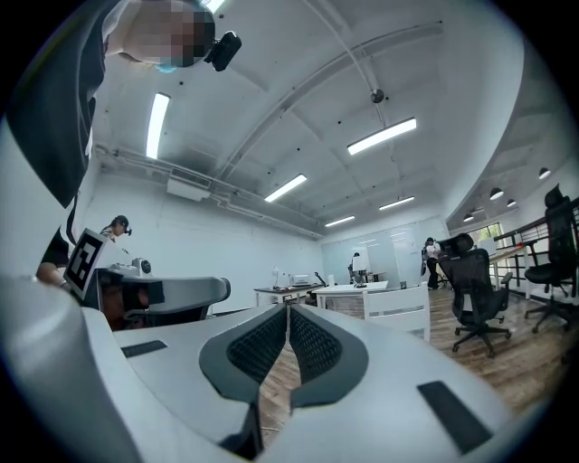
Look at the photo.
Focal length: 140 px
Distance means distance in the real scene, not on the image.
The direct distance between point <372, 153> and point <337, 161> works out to 3.2ft.
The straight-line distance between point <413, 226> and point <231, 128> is 21.5ft.
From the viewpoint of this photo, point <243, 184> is 12.7ft away.
